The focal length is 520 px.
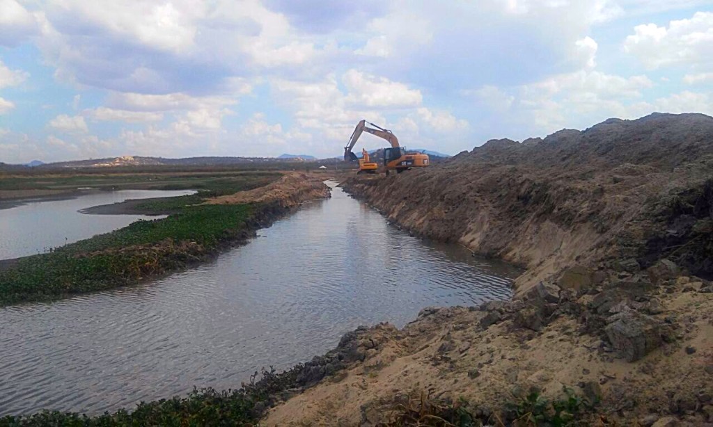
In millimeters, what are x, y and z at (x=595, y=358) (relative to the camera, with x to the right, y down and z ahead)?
(2674, 1623, 5828)

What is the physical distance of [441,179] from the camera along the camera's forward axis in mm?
30781

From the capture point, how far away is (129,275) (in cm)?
1719

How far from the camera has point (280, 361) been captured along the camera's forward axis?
10.1m

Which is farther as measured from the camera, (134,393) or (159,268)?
(159,268)

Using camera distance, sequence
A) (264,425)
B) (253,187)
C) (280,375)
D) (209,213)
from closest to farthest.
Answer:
(264,425) < (280,375) < (209,213) < (253,187)

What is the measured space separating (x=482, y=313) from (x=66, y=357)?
8330 mm

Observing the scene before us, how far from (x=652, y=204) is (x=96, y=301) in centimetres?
1443

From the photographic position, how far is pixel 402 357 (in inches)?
319

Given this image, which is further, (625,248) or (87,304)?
(87,304)

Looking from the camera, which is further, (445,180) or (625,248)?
(445,180)

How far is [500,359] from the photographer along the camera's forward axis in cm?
660

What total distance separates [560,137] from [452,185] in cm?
1068

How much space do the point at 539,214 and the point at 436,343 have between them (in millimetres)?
11557

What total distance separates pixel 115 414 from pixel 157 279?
33.9ft

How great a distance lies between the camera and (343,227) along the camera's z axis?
2983 centimetres

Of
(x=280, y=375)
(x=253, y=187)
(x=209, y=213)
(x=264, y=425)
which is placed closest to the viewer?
(x=264, y=425)

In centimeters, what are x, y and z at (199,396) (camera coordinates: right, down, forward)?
(-237, 277, 787)

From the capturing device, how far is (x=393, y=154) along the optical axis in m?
46.5

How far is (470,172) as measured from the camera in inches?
1174

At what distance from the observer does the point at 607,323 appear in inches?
244

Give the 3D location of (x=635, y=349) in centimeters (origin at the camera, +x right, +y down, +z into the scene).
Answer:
(295, 144, 552)

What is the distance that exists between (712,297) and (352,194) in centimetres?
5075
